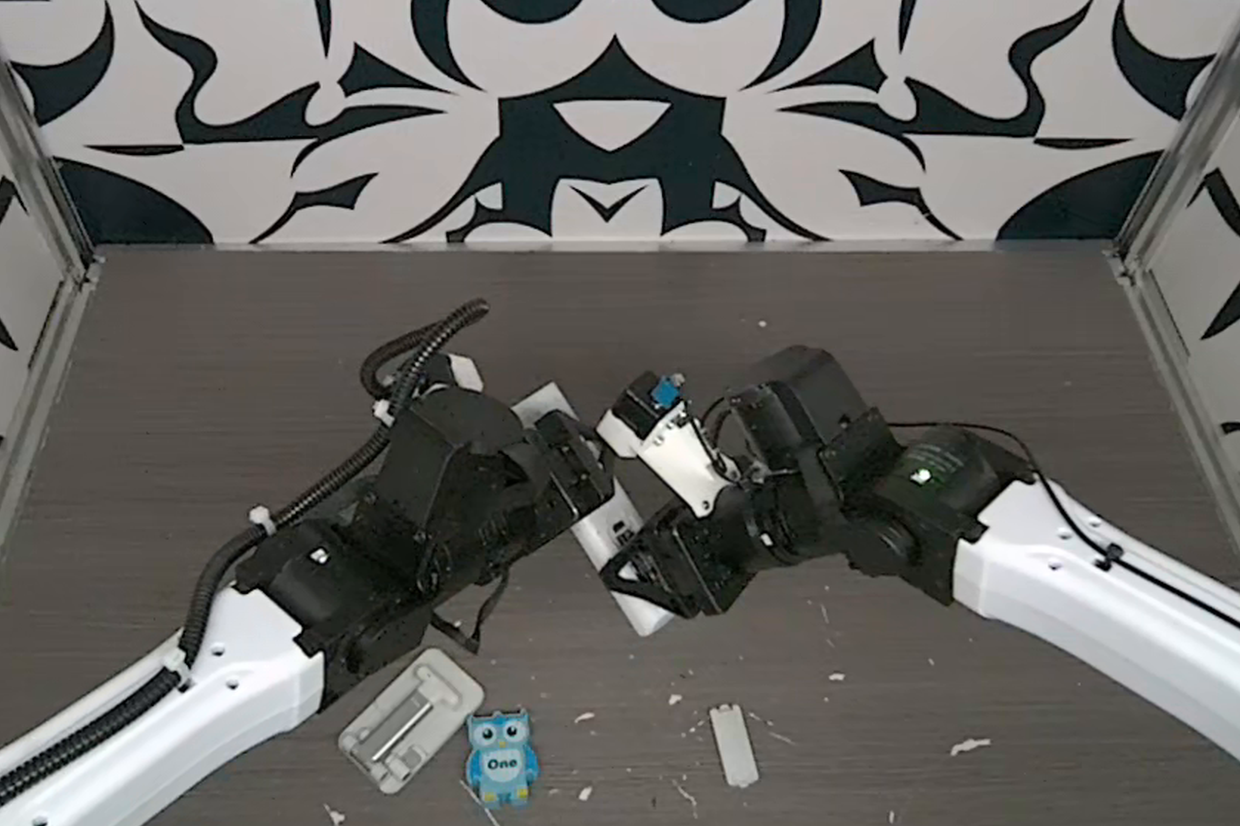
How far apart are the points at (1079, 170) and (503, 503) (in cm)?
84.4
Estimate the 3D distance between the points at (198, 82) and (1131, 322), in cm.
100.5
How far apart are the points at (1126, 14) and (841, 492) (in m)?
0.715
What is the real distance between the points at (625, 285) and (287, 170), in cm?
38.5
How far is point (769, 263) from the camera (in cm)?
127.2
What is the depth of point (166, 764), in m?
0.486
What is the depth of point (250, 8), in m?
1.042
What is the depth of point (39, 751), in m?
0.457
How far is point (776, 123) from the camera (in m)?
1.159
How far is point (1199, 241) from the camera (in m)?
1.175
